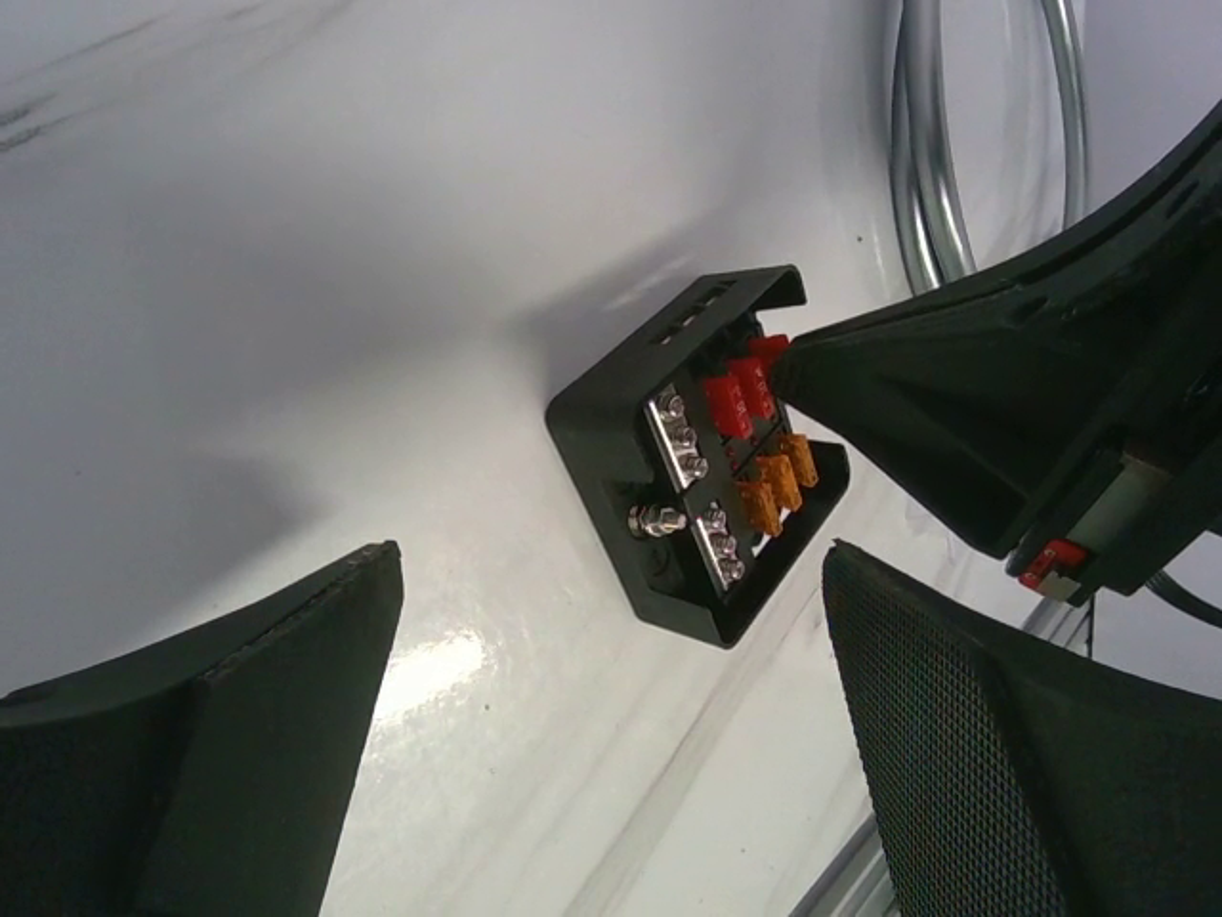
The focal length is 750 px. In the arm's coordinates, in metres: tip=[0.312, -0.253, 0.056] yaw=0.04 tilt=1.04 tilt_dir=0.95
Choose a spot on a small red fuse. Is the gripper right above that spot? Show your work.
Small red fuse: pixel (722, 390)
Spot straight below the gripper: (440, 517)
Error right in the picture ≈ 0.072 m
Error up in the picture ≈ 0.030 m
Picture right, in the arm's axes = (cos(yaw), sin(yaw)) = (cos(0.04), sin(0.04)) = (0.999, 0.040)
Picture up, in the arm's axes = (-sin(yaw), cos(yaw)) = (-0.040, 0.999)
Move = error right × picture right + error up × picture up = 0.072 × (0.999, 0.040) + 0.030 × (-0.040, 0.999) = (0.071, 0.033) m
New position = tip + move = (0.312, -0.253) + (0.071, 0.033) = (0.383, -0.220) m
Distance to move = √(0.071² + 0.033²) = 0.078 m
Lined up (within 0.02 m)? 0.078 ≥ 0.02, so no
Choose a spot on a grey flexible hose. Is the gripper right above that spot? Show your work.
Grey flexible hose: pixel (936, 247)
Spot straight below the gripper: (440, 517)
Error right in the picture ≈ 0.252 m
Error up in the picture ≈ 0.090 m
Picture right, in the arm's axes = (cos(yaw), sin(yaw)) = (cos(0.04), sin(0.04)) = (0.999, 0.040)
Picture up, in the arm's axes = (-sin(yaw), cos(yaw)) = (-0.040, 0.999)
Move = error right × picture right + error up × picture up = 0.252 × (0.999, 0.040) + 0.090 × (-0.040, 0.999) = (0.248, 0.100) m
New position = tip + move = (0.312, -0.253) + (0.248, 0.100) = (0.560, -0.153) m
Distance to move = √(0.248² + 0.100²) = 0.267 m
Lined up (within 0.02 m)? 0.267 ≥ 0.02, so no
